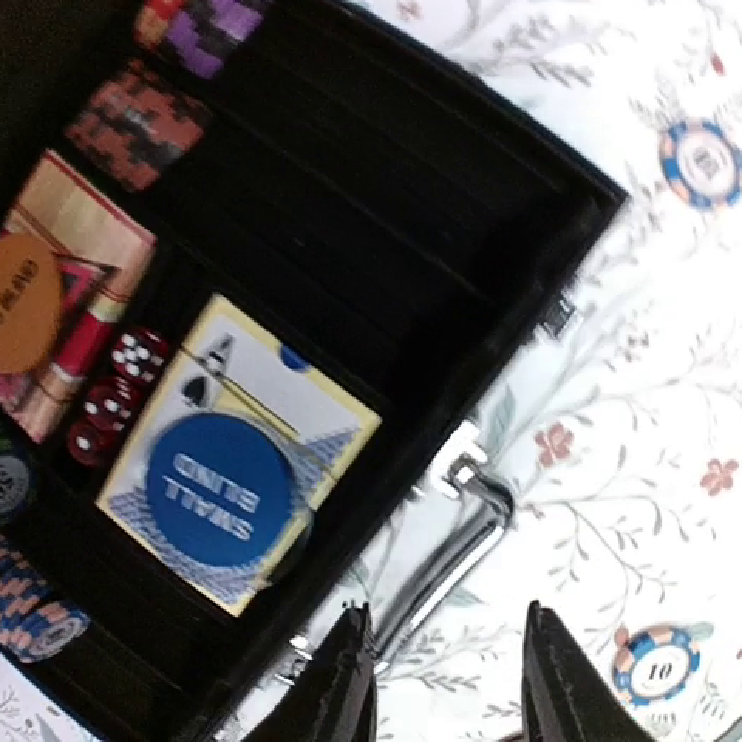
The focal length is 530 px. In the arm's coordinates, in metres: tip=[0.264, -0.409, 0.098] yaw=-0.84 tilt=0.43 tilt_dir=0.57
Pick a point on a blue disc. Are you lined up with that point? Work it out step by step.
Blue disc: at (218, 481)
Going straight down, the gripper lands at: (432, 500)
Gap right in the image: about -0.065 m
Gap up in the image: about 0.016 m
Image right, in the arm's axes = (cos(yaw), sin(yaw)) = (cos(-0.84), sin(-0.84)) = (0.667, -0.745)
Image up, in the arm's axes = (-sin(yaw), cos(yaw)) = (0.745, 0.667)
Move = gap right * image right + gap up * image up = -0.065 * (0.667, -0.745) + 0.016 * (0.745, 0.667) = (-0.031, 0.059) m
Goal = tip + move = (0.264, -0.409) + (-0.031, 0.059) = (0.233, -0.350) m
Distance to move = sqrt((-0.031)^2 + 0.059^2) = 0.067 m
Lined up (within 0.02 m)? 0.067 >= 0.02, so no
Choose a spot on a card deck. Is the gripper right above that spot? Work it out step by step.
Card deck: at (291, 408)
Going straight down, the gripper lands at: (432, 500)
Gap right in the image: about -0.045 m
Gap up in the image: about 0.037 m
Image right, in the arm's axes = (cos(yaw), sin(yaw)) = (cos(-0.84), sin(-0.84)) = (0.667, -0.745)
Image up, in the arm's axes = (-sin(yaw), cos(yaw)) = (0.745, 0.667)
Move = gap right * image right + gap up * image up = -0.045 * (0.667, -0.745) + 0.037 * (0.745, 0.667) = (-0.002, 0.058) m
Goal = tip + move = (0.264, -0.409) + (-0.002, 0.058) = (0.262, -0.351) m
Distance to move = sqrt((-0.002)^2 + 0.058^2) = 0.058 m
Lined up (within 0.02 m)? 0.058 >= 0.02, so no
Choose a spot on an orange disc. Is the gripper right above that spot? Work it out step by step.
Orange disc: at (8, 302)
Going straight down, the gripper lands at: (432, 500)
Gap right in the image: about -0.147 m
Gap up in the image: about 0.073 m
Image right, in the arm's axes = (cos(yaw), sin(yaw)) = (cos(-0.84), sin(-0.84)) = (0.667, -0.745)
Image up, in the arm's axes = (-sin(yaw), cos(yaw)) = (0.745, 0.667)
Move = gap right * image right + gap up * image up = -0.147 * (0.667, -0.745) + 0.073 * (0.745, 0.667) = (-0.044, 0.158) m
Goal = tip + move = (0.264, -0.409) + (-0.044, 0.158) = (0.220, -0.251) m
Distance to move = sqrt((-0.044)^2 + 0.158^2) = 0.164 m
Lined up (within 0.02 m)? 0.164 >= 0.02, so no
